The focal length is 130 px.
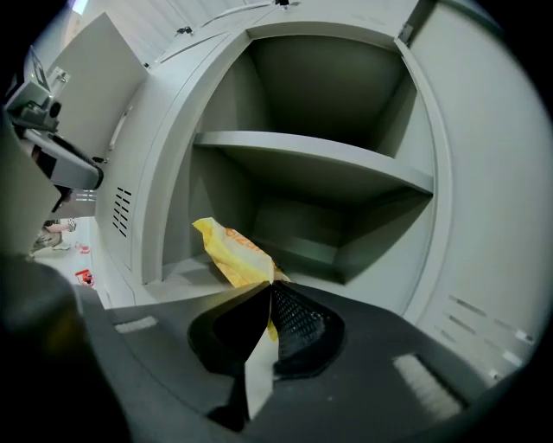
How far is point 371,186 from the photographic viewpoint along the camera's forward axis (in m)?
0.177

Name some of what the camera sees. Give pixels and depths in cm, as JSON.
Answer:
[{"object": "packet", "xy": [232, 249], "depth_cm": 12.8}]

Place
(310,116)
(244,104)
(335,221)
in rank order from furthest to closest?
(335,221)
(310,116)
(244,104)

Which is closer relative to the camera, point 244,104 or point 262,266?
point 262,266

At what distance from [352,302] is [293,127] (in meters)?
0.503

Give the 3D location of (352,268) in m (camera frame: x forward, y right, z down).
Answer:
(0.266, 0.180, 0.117)

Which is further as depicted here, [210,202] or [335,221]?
[335,221]

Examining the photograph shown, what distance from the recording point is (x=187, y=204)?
7.36 inches

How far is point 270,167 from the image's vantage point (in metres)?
0.242

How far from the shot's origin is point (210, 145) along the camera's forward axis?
15.8 cm

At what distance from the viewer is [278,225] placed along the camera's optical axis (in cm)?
49.7

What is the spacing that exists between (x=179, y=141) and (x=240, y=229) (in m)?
0.317

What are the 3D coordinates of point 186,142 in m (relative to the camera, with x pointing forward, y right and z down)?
(0.120, -0.102, -0.087)

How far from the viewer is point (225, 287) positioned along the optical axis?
170 mm

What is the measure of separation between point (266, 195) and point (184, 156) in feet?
1.216

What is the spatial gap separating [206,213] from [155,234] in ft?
0.406

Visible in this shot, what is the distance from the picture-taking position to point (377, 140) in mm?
253

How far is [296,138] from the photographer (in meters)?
0.125
